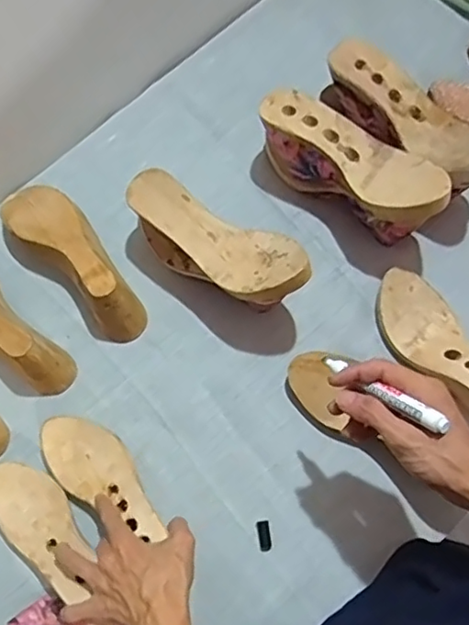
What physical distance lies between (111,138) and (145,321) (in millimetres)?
286

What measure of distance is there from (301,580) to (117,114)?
0.673m

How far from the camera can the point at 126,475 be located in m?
0.667

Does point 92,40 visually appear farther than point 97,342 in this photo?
Yes

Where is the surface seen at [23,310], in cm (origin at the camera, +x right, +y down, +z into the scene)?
(-27.4, -0.1, 77.1)

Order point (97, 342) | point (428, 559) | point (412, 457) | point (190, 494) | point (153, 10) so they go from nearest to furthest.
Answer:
point (412, 457) → point (428, 559) → point (190, 494) → point (97, 342) → point (153, 10)

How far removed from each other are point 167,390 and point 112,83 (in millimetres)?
447

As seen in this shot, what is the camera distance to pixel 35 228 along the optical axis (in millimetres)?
744

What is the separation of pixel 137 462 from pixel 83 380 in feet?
0.408

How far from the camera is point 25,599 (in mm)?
649

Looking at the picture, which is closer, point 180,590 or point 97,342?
point 180,590

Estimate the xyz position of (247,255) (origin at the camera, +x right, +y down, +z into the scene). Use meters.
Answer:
(0.014, -0.062, 0.689)

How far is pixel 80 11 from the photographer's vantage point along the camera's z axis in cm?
79.9

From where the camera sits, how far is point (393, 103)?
76.7 cm

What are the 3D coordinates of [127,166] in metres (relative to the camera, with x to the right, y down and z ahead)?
(-0.150, -0.199, 0.855)

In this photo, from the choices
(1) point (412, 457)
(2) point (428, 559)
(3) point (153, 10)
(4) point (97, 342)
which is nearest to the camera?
(1) point (412, 457)

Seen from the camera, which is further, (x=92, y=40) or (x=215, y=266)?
(x=92, y=40)

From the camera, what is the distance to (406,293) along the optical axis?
2.457 ft

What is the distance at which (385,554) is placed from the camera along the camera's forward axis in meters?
0.645

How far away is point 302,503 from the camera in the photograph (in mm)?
680

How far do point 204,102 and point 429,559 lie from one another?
0.661m

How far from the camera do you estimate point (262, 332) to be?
0.755m

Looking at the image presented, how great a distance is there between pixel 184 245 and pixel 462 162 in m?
0.329
